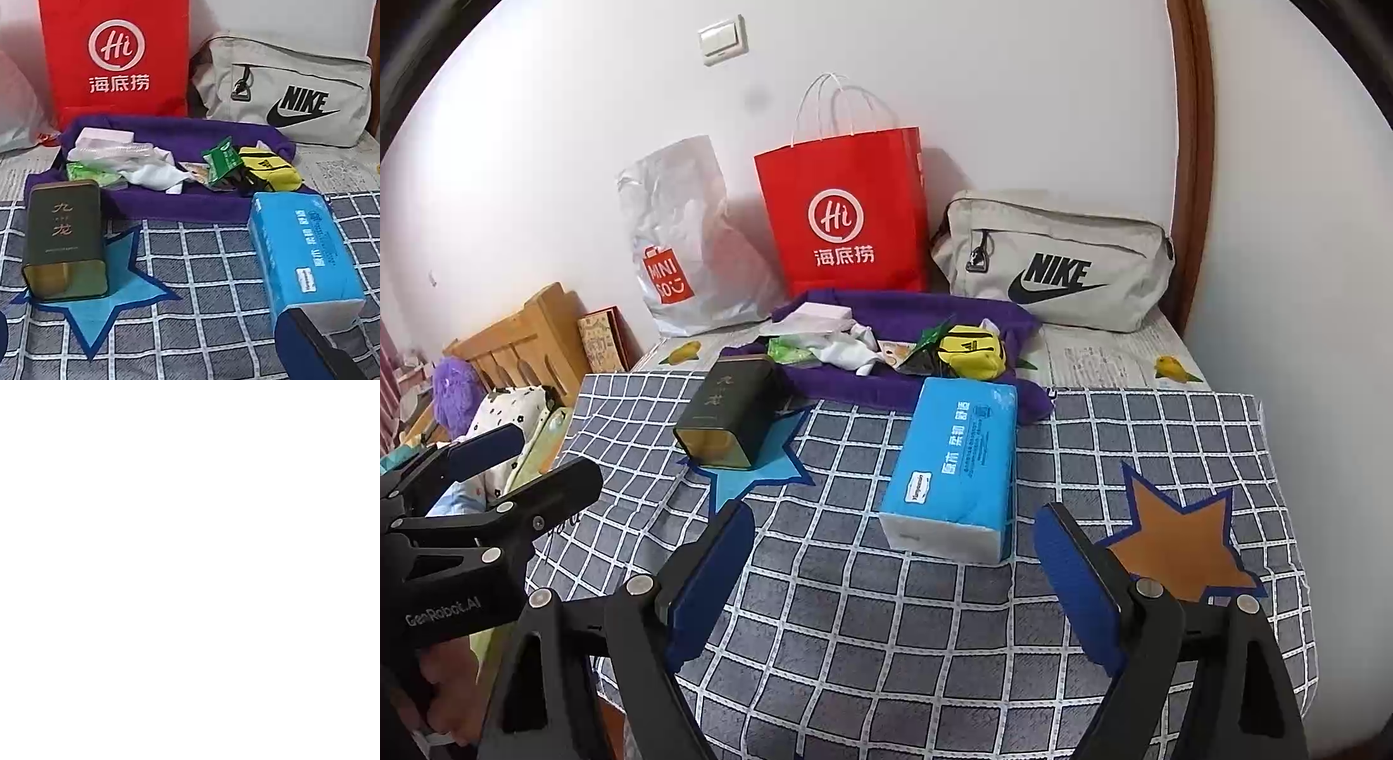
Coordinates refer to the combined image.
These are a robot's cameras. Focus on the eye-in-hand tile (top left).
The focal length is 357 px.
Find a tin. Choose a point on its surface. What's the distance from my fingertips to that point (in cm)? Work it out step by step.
Where the fingertips would meet: pixel (141, 306), depth ≈ 13.1 cm
Tin: pixel (66, 246), depth ≈ 32.6 cm
Forward = object depth - fingertip depth = 32.6 - 13.1 = 19.5 cm
Right of the fingertips ≈ -6.9 cm
Down from the fingertips ≈ -0.4 cm
Total distance = √(forward² + right² + down²) = √(19.5² + (-6.9)² + (-0.4)²) = 20.7 cm
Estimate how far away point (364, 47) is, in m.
0.660
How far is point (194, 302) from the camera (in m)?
0.351
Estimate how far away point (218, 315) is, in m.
0.338
